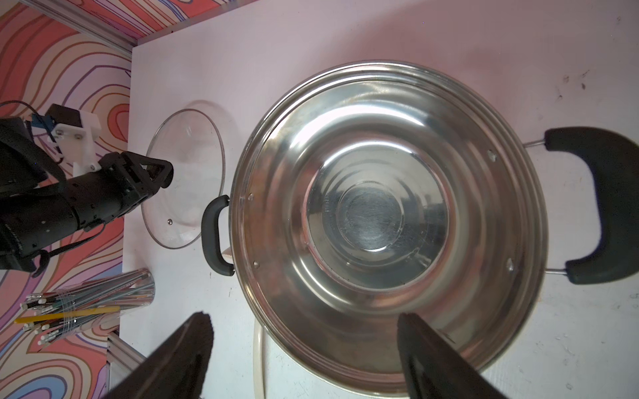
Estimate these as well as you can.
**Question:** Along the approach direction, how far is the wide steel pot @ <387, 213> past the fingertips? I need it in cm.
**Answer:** Something like 19.0 centimeters.

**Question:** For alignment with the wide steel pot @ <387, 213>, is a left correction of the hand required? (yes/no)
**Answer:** no

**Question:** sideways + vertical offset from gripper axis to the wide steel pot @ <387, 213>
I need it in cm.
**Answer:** Shift 10.0 centimeters right and 5.8 centimeters down.

